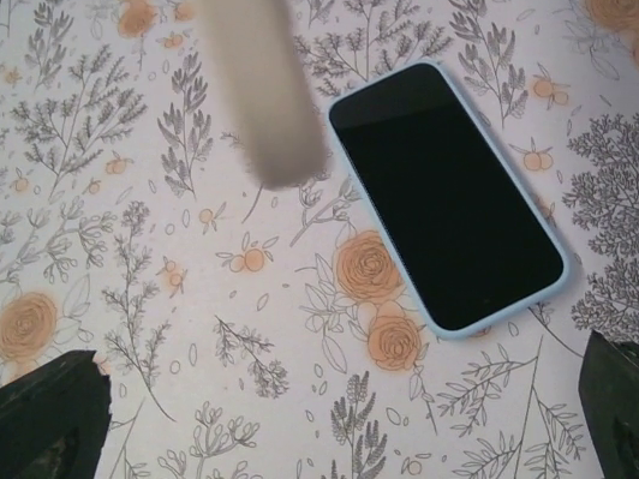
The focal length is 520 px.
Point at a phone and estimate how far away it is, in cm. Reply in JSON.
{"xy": [470, 238], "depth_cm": 25.7}
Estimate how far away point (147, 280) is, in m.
0.293
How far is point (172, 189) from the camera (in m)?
0.314
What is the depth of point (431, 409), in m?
0.241
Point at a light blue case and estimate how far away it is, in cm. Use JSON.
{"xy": [555, 287], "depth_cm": 24.1}
